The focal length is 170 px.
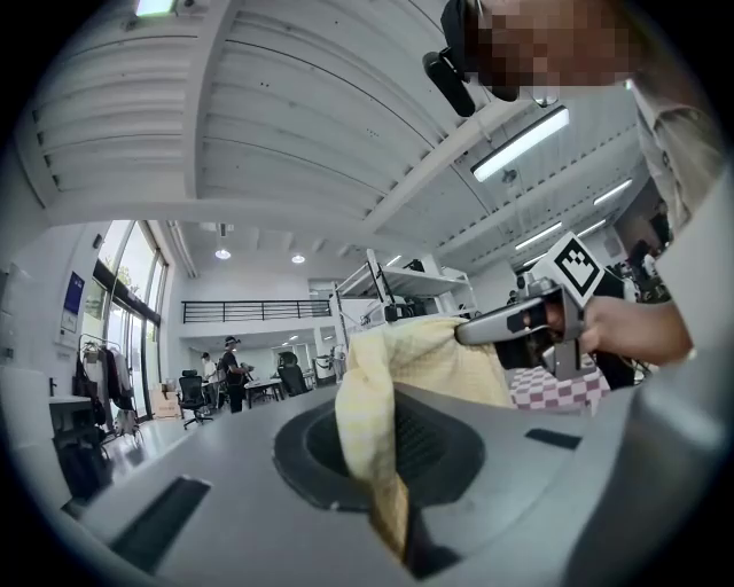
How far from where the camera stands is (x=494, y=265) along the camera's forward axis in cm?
476.2

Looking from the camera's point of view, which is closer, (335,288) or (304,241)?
(335,288)

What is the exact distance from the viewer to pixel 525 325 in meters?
0.15

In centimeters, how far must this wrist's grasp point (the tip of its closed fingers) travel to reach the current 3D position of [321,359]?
708.4

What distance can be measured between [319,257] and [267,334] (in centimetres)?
448.3

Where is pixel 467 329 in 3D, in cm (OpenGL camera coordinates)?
(11.3, -4.1, -17.6)

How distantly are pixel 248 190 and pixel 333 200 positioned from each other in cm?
89.3

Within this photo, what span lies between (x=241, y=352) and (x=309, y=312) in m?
3.61

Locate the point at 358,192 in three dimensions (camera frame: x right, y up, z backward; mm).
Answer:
(-97, 1131, -1748)

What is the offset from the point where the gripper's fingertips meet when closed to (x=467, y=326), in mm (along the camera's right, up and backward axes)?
(105, 17, -67)

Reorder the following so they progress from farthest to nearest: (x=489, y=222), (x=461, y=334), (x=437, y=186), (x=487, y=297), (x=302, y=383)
(x=487, y=297)
(x=489, y=222)
(x=437, y=186)
(x=302, y=383)
(x=461, y=334)

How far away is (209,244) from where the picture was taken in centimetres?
498.0

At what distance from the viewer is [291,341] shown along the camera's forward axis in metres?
7.82

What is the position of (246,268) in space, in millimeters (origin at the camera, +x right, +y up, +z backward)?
(-5097, 1043, -6343)

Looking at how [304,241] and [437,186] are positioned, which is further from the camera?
[304,241]

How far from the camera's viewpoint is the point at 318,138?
108.0 centimetres

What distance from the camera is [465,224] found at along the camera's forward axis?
2745 mm

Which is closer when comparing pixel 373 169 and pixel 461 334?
pixel 461 334

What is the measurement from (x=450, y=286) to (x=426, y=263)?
1064 millimetres

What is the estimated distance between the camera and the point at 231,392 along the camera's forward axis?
7.245ft

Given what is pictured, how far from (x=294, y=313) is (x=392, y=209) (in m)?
6.61

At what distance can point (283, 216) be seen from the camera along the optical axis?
58.97 inches

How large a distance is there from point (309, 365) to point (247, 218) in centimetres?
788.3

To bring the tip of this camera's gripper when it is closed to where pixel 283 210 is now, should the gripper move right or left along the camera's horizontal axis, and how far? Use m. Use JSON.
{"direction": "left", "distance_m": 0.834}

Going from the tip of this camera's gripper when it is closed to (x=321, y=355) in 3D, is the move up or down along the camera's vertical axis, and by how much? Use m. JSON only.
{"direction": "down", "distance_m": 2.711}

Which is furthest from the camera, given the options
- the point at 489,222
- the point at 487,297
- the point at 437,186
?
the point at 487,297

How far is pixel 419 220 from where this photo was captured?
247.6 cm
